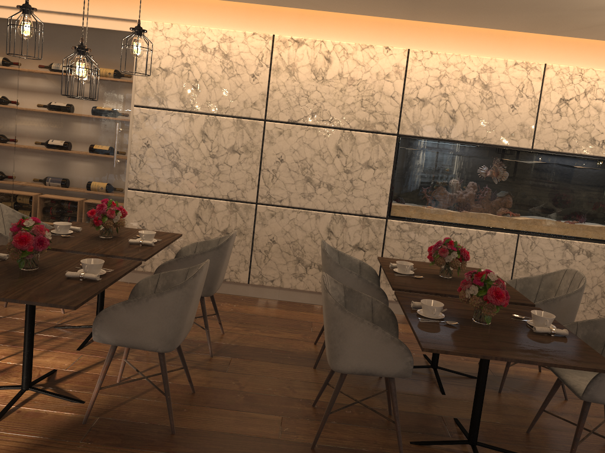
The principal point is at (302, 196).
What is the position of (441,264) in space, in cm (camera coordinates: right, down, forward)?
(97, 48, 365)

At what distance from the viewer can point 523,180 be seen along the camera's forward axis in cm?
489

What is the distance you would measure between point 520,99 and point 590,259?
5.40 ft

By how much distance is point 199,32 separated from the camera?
483 cm

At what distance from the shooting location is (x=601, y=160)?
4.84m

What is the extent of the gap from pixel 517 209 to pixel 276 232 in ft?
7.49

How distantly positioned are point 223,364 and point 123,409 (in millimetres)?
814

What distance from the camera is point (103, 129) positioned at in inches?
197

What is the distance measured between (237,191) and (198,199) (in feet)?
1.26

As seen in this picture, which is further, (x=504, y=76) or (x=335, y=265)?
(x=504, y=76)

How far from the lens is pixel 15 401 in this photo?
2.78 metres

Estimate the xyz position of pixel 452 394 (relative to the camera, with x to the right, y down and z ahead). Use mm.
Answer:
(1004, 1331, 3505)

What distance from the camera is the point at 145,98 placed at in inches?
193

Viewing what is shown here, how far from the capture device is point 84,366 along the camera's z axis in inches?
131

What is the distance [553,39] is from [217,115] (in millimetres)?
3162

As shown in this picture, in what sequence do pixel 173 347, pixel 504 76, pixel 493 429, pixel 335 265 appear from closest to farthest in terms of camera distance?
pixel 173 347, pixel 493 429, pixel 335 265, pixel 504 76

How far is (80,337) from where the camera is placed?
375 cm

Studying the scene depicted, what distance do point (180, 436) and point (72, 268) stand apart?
1.10 m

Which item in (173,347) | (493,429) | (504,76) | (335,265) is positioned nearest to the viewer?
(173,347)

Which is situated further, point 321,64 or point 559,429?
point 321,64

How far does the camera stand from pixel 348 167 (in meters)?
4.91

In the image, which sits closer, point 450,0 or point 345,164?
point 450,0

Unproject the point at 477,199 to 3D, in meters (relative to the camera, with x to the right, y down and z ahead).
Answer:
(1.65, 0.03, 4.92)
